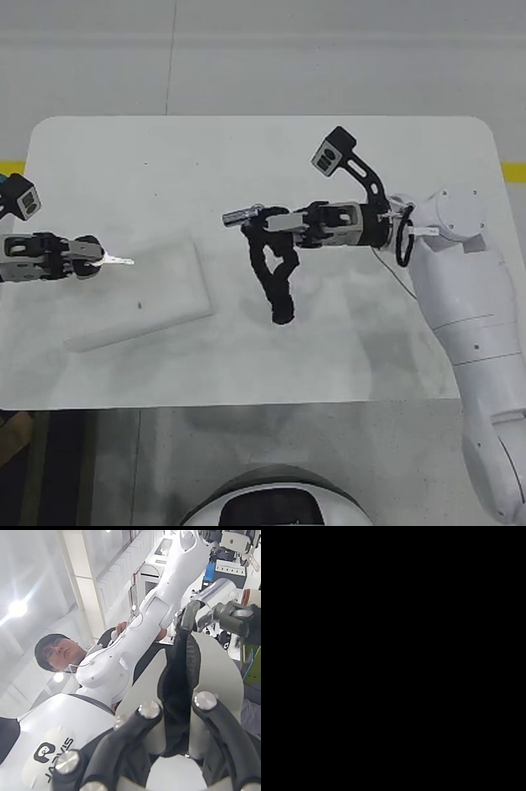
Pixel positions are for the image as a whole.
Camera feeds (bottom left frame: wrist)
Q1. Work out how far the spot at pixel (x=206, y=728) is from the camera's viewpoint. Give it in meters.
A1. Depth: 0.080 meters.

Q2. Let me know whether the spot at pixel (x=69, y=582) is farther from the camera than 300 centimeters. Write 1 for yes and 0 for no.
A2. 1

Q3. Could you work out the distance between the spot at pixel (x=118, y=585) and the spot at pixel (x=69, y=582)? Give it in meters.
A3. Looks like 1.478 meters.

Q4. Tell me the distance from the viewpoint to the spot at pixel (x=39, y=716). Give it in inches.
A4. The depth is 18.8 inches.

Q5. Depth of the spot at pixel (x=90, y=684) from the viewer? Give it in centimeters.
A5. 56.9 centimeters from the camera.

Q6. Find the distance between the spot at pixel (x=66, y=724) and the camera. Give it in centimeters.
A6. The spot at pixel (x=66, y=724) sits about 43.2 centimeters away.

